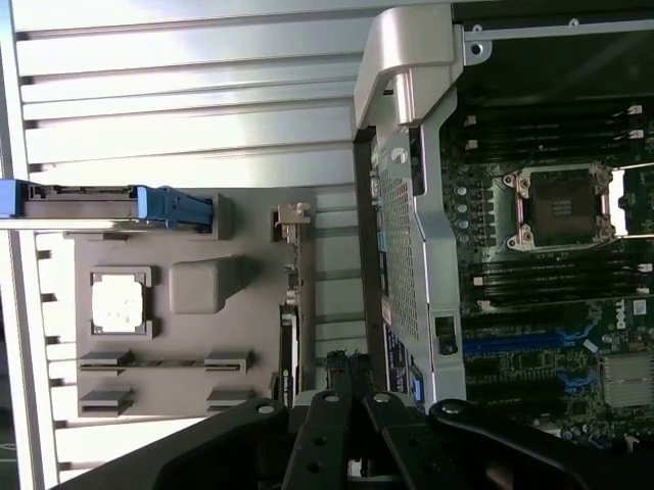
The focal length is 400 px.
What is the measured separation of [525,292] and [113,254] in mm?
369

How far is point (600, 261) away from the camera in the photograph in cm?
35.4

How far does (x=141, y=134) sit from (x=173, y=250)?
0.367 ft

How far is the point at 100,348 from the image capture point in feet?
1.178

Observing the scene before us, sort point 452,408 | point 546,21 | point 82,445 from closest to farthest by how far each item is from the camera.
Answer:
point 452,408, point 546,21, point 82,445

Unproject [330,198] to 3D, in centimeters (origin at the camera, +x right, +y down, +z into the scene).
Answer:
(0.4, -4.7, 36.9)

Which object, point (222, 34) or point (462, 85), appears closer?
point (462, 85)

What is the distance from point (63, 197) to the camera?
213 millimetres

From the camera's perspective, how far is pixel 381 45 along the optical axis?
0.206 meters

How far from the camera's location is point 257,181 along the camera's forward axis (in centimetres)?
36.9

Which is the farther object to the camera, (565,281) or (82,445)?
(82,445)

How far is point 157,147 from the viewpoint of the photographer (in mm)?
368

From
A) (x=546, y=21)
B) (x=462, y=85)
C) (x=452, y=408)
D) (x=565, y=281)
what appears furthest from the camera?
(x=565, y=281)

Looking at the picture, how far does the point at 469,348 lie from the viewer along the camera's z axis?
0.354m

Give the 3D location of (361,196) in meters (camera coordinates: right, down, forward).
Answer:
(0.031, -0.047, 0.353)

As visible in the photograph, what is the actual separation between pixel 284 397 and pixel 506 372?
7.94 inches

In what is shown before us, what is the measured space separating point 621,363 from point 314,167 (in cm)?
32.4

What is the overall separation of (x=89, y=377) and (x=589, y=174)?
0.483m

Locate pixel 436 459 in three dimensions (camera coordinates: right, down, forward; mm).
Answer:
(22, 42, 79)

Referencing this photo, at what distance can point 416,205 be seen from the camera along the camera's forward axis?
0.714 feet

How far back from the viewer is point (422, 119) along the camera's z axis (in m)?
0.209

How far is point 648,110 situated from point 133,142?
0.455 meters

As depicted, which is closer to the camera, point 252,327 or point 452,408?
point 452,408
